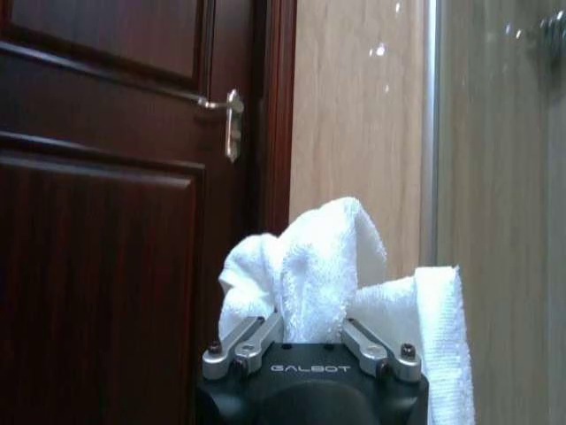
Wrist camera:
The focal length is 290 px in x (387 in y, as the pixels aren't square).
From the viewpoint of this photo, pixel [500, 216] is 1.175 m away.
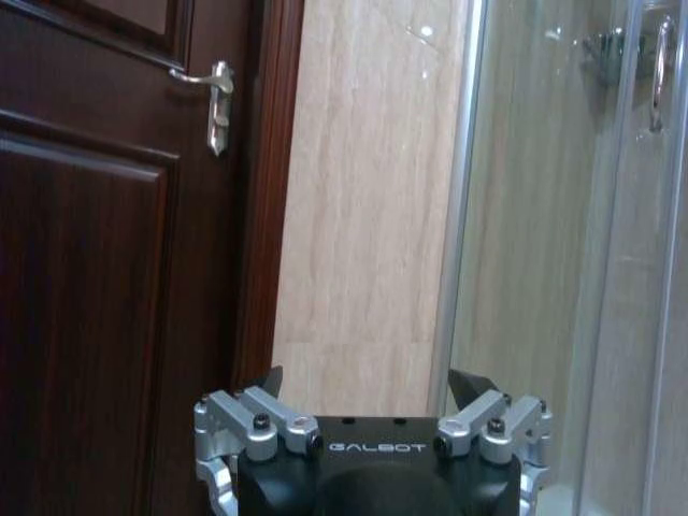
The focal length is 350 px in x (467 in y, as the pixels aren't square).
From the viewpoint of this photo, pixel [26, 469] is 0.628 m away.
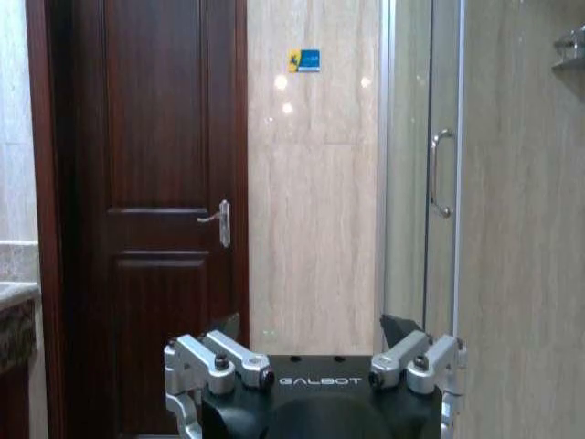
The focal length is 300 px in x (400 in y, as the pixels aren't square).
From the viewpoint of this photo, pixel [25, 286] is 1.136 m away.
